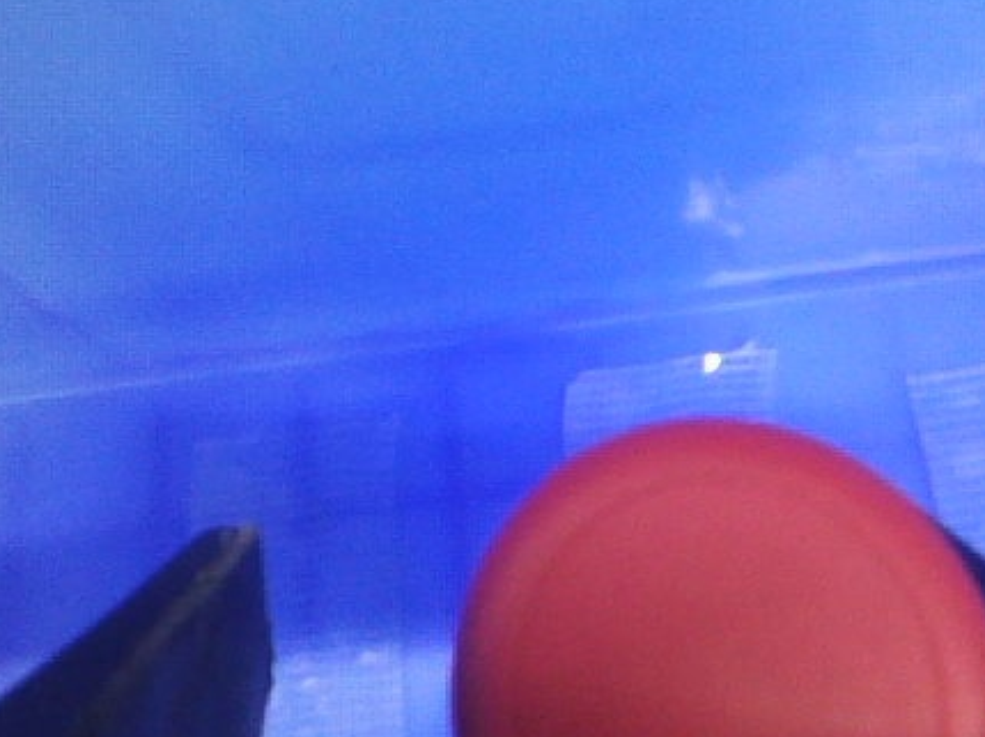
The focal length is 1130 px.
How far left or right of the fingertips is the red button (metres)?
right 0.011 meters

